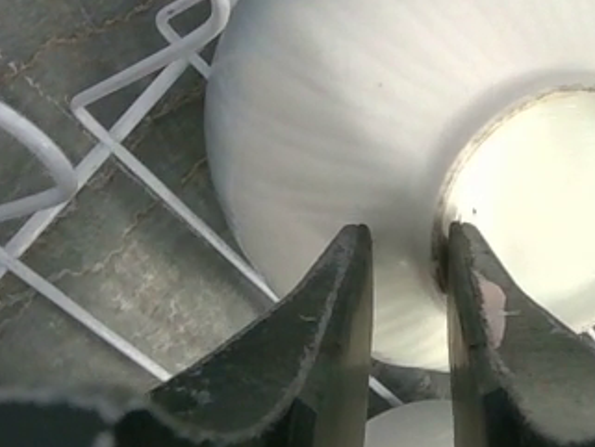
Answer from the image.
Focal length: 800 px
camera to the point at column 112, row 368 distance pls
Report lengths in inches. 8 in.
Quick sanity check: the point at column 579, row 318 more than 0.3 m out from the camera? No.
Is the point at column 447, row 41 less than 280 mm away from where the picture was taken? Yes.
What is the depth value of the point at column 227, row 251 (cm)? 22 cm.
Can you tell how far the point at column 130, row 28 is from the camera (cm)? 20 cm.
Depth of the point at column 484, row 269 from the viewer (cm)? 12 cm.
